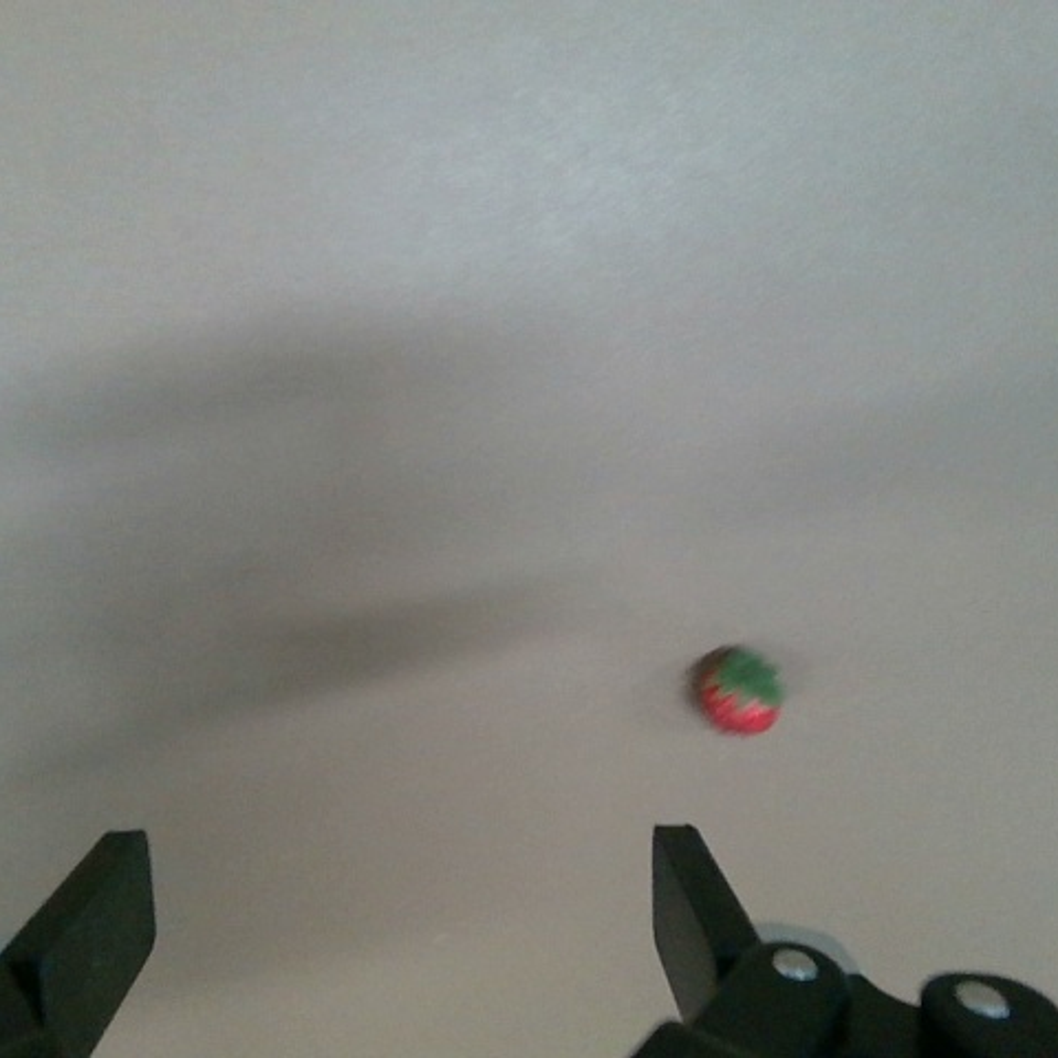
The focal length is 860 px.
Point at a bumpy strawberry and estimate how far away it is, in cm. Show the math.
Pixel: (735, 688)
Endpoints: (705, 656), (772, 723)
Apparent span = sqrt((772 - 705)^2 + (723 - 656)^2) = 95 px
Actual span: about 3.6 cm
Depth = focal length * actual span / apparent span = 860 * 3.6 / 95 = 32.6 cm
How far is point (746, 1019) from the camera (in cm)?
9.3
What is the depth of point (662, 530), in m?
0.331
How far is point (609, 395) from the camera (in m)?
0.315
